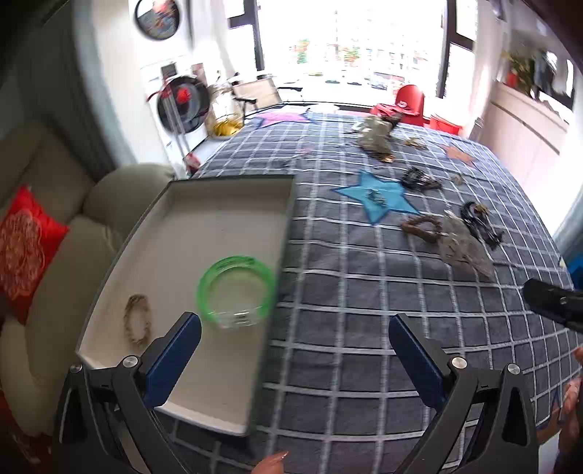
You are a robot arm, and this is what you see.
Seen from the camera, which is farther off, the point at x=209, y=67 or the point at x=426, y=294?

point at x=209, y=67

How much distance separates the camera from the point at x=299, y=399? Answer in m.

0.155

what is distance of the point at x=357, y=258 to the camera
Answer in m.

0.240

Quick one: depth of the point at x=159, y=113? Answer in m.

1.158

